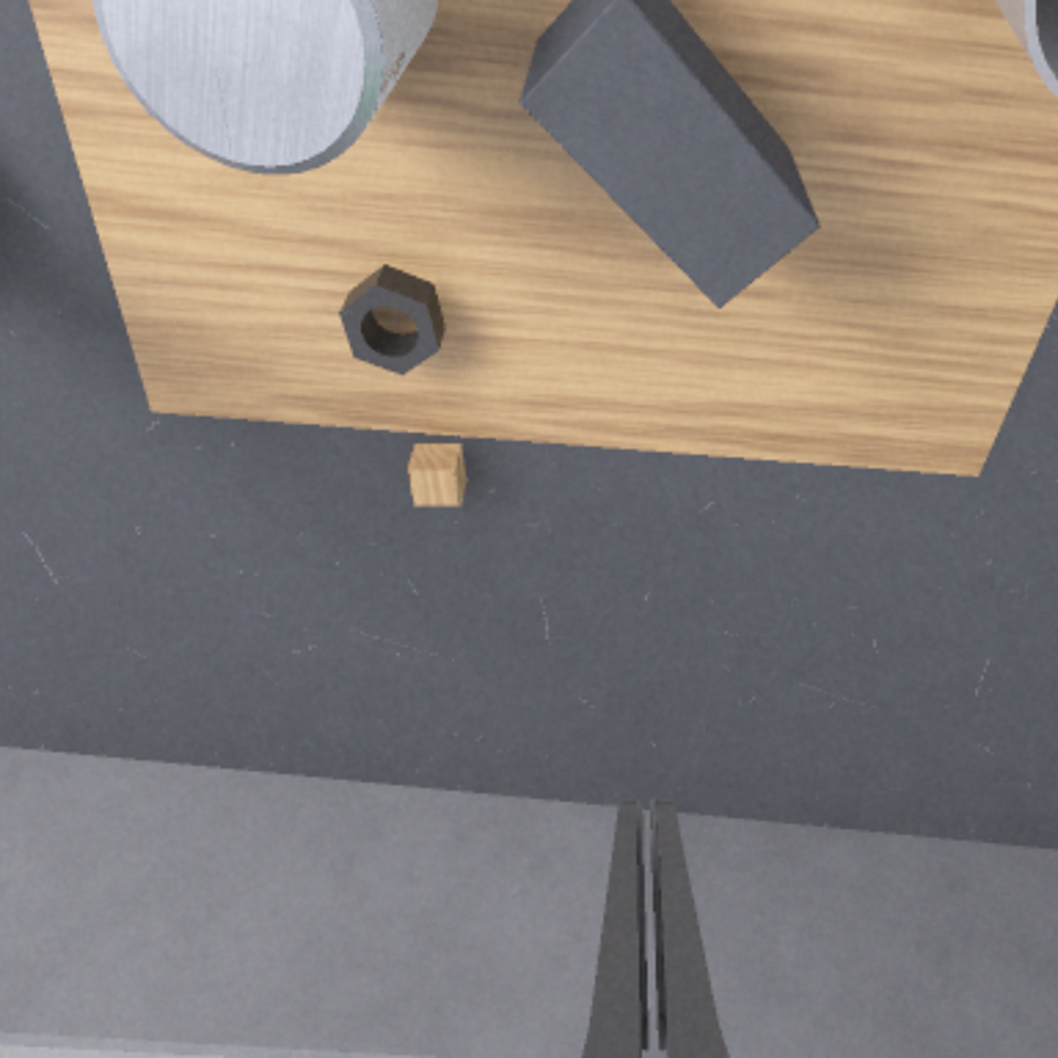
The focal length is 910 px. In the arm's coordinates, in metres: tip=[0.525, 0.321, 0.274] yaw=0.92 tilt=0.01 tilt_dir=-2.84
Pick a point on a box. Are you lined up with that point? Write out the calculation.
Box: pixel (670, 139)
Where the gripper would land: (633, 158)
Gap right in the image: about 0.012 m
Gap up in the image: about 0.005 m
Image right, in the arm's axes = (cos(yaw), sin(yaw)) = (cos(0.92), sin(0.92)) = (0.606, 0.796)
Image up, in the arm's axes = (-sin(yaw), cos(yaw)) = (-0.796, 0.606)
Move = gap right * image right + gap up * image up = 0.012 * (0.606, 0.796) + 0.005 * (-0.796, 0.606) = (0.003, 0.013) m
Goal = tip + move = (0.525, 0.321) + (0.003, 0.013) = (0.528, 0.334) m
Distance to move = sqrt(0.003^2 + 0.013^2) = 0.013 m
Lined up (within 0.02 m)? 0.013 < 0.02, so yes
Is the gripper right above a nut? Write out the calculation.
Nut: pixel (384, 340)
Where the gripper would land: (633, 158)
Gap right in the image: about -0.114 m
Gap up in the image: about -0.103 m
Image right, in the arm's axes = (cos(yaw), sin(yaw)) = (cos(0.92), sin(0.92)) = (0.606, 0.796)
Image up, in the arm's axes = (-sin(yaw), cos(yaw)) = (-0.796, 0.606)
Move = gap right * image right + gap up * image up = -0.114 * (0.606, 0.796) + (-0.103) * (-0.796, 0.606) = (0.013, -0.153) m
Goal = tip + move = (0.525, 0.321) + (0.013, -0.153) = (0.538, 0.168) m
Distance to move = sqrt(0.013^2 + (-0.153)^2) = 0.154 m
Lined up (within 0.02 m)? 0.154 >= 0.02, so no
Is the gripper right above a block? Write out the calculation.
Block: pixel (436, 475)
Where the gripper would land: (633, 158)
Gap right in the image: about -0.100 m
Gap up in the image: about -0.171 m
Image right, in the arm's axes = (cos(yaw), sin(yaw)) = (cos(0.92), sin(0.92)) = (0.606, 0.796)
Image up, in the arm's axes = (-sin(yaw), cos(yaw)) = (-0.796, 0.606)
Move = gap right * image right + gap up * image up = -0.100 * (0.606, 0.796) + (-0.171) * (-0.796, 0.606) = (0.076, -0.183) m
Goal = tip + move = (0.525, 0.321) + (0.076, -0.183) = (0.601, 0.138) m
Distance to move = sqrt(0.076^2 + (-0.183)^2) = 0.198 m
Lined up (within 0.02 m)? 0.198 >= 0.02, so no
